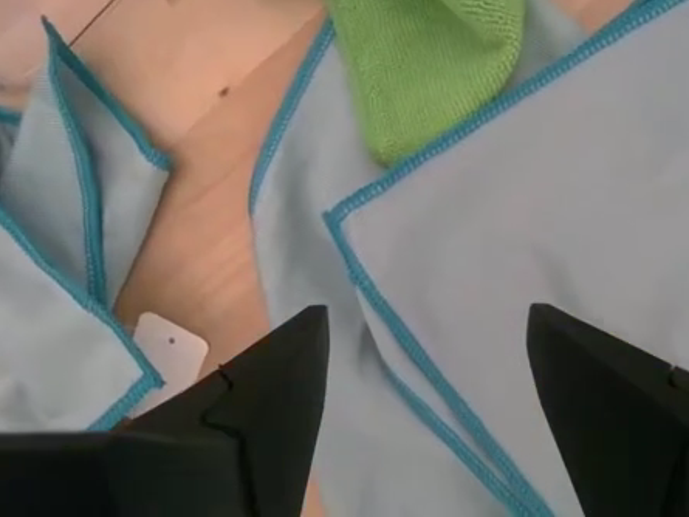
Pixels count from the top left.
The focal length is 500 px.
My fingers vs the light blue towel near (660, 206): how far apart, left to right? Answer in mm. Roughly 98 millimetres right for the light blue towel near (660, 206).
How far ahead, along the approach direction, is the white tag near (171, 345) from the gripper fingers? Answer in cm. The white tag near (171, 345) is 9.8 centimetres ahead.
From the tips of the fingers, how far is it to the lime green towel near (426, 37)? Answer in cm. About 13.5 centimetres.
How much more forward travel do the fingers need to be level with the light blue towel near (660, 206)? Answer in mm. Close to 94 millimetres.
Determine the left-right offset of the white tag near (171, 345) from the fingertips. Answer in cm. Estimate: 10.7 centimetres left.
